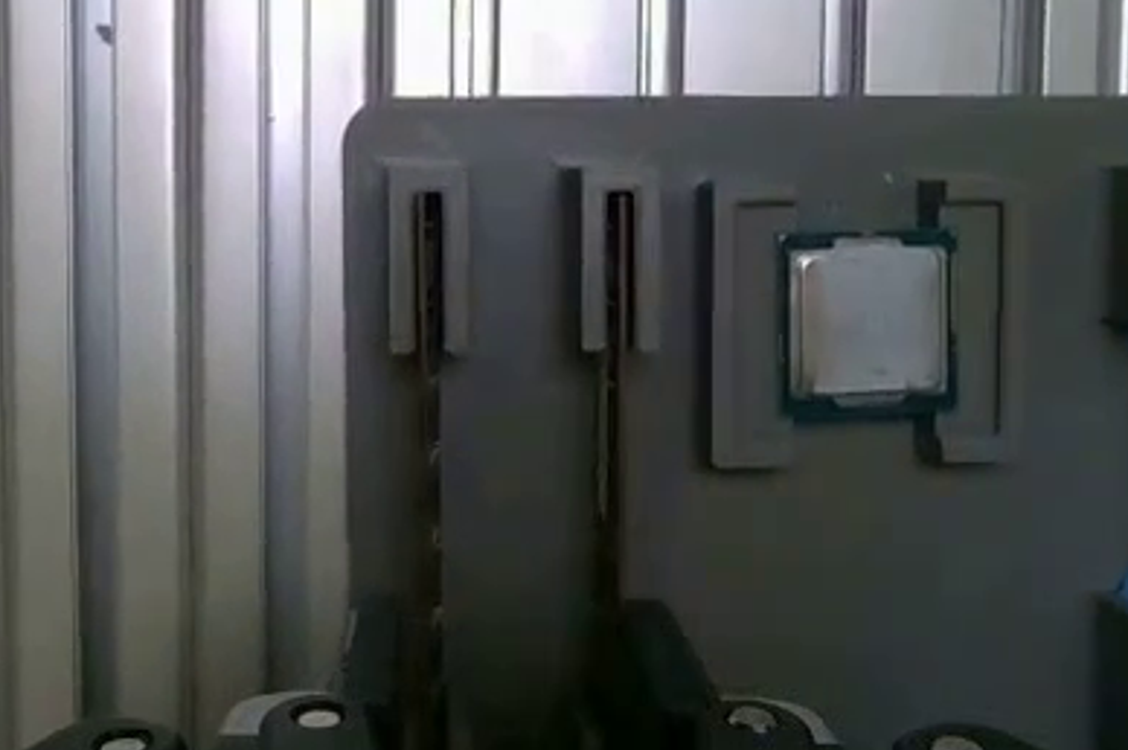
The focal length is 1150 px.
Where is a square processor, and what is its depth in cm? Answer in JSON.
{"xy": [870, 335], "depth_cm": 22.6}
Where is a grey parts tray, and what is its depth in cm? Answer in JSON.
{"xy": [896, 577], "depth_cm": 24.2}
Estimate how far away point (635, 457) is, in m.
0.238
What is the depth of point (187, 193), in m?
0.239
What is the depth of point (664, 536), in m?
0.239
